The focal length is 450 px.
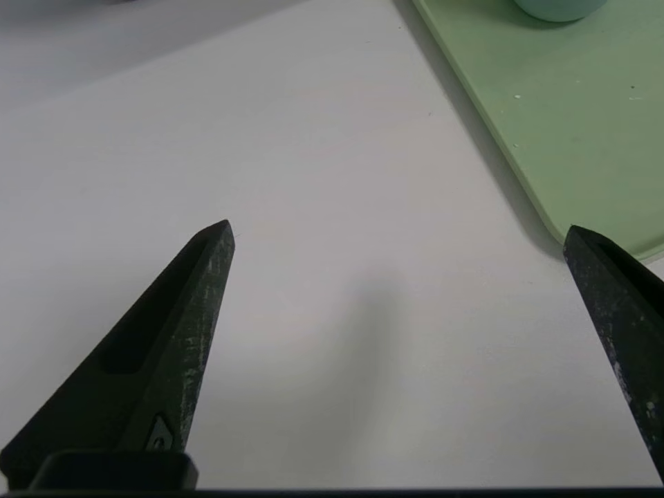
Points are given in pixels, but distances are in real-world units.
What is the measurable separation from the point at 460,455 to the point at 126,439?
164 millimetres

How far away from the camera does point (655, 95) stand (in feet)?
0.750

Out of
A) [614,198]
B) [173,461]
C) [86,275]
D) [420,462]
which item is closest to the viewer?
[173,461]

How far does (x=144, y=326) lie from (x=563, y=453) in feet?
0.605

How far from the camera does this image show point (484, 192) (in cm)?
22.6

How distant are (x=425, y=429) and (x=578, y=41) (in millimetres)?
227

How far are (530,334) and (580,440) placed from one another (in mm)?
49

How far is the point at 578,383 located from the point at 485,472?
0.058 m

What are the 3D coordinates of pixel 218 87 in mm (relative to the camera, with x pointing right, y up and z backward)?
(-65, 94, -263)

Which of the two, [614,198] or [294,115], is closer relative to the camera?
[614,198]

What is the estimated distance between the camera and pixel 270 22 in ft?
0.899

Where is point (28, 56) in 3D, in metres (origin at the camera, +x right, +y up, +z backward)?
(-0.186, 0.118, -0.285)

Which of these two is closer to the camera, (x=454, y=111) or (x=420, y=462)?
(x=420, y=462)

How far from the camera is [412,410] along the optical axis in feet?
0.649

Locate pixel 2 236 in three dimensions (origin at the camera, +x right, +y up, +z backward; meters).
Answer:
(-0.175, 0.007, -0.248)

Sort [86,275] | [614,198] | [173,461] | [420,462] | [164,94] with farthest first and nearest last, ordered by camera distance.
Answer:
[164,94]
[86,275]
[614,198]
[420,462]
[173,461]

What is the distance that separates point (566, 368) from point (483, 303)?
1.84 inches

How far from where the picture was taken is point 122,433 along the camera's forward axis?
0.064m

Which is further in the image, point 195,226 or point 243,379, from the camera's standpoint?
point 195,226

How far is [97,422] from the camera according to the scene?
6.6 cm

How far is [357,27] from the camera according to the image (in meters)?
0.266

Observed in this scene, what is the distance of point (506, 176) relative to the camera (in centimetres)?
22.7

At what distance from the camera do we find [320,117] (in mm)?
250
